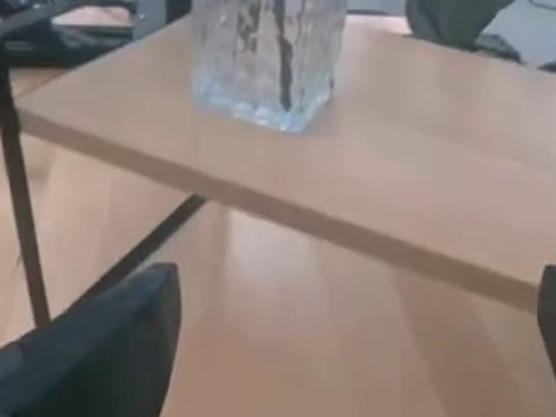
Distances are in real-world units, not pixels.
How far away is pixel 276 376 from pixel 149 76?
174 millimetres

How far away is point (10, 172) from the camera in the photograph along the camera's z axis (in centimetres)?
28.0

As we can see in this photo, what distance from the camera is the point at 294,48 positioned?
246 mm

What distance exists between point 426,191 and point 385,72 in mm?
113

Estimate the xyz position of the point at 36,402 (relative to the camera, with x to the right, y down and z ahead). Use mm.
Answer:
(-24, 20, 64)

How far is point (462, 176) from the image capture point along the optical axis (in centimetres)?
24.2

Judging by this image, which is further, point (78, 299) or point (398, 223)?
point (78, 299)

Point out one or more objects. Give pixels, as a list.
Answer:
- clear glass vase [268,17]

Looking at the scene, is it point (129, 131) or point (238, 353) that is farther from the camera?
point (238, 353)

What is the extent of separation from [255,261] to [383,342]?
0.103m

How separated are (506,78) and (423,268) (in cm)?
16.9

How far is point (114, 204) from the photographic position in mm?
452

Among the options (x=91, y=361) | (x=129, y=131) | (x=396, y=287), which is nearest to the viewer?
(x=91, y=361)

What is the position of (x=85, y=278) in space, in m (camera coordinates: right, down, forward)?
(-0.119, 0.043, 0.390)

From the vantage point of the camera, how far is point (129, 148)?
243mm

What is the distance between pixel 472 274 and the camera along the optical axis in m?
0.203

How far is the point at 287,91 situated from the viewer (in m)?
0.257

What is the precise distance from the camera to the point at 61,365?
0.236 feet
